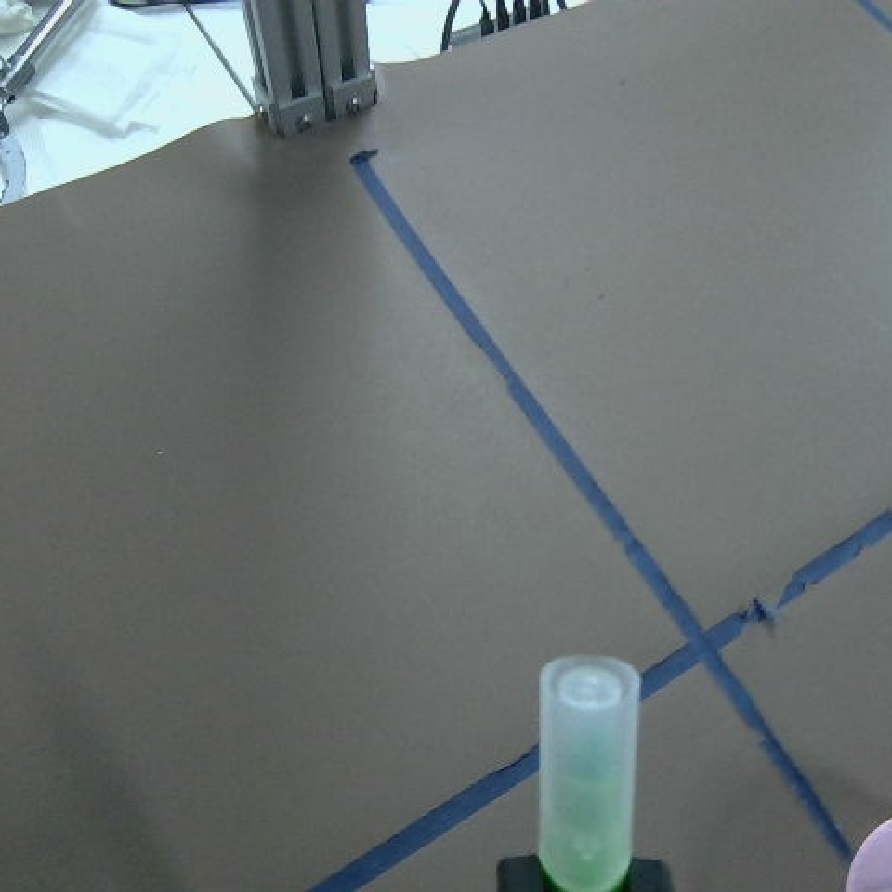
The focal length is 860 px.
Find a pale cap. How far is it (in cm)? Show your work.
Position in the image: (590, 746)
Opposite edges: (539, 773), (636, 773)
Size in pixels = 636 − 539 = 97 px
Real size ≈ 1.7 cm
Depth = focal length × real size / size in pixels = 860 × 1.7 / 97 = 15.1 cm
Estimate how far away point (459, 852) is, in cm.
35.4
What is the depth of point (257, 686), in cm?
38.0
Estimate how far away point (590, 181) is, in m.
0.58
